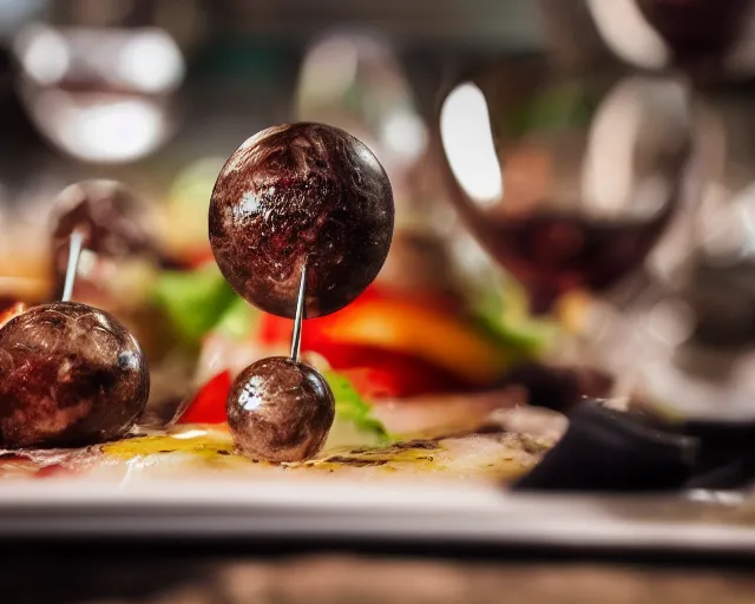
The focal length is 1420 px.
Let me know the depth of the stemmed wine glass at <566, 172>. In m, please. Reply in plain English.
It's about 0.468m away.
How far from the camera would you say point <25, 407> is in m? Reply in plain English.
0.245m, roughly.
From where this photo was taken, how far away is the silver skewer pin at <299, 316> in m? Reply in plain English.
The depth is 0.250m.
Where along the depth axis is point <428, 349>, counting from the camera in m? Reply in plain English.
It's about 0.353m away.
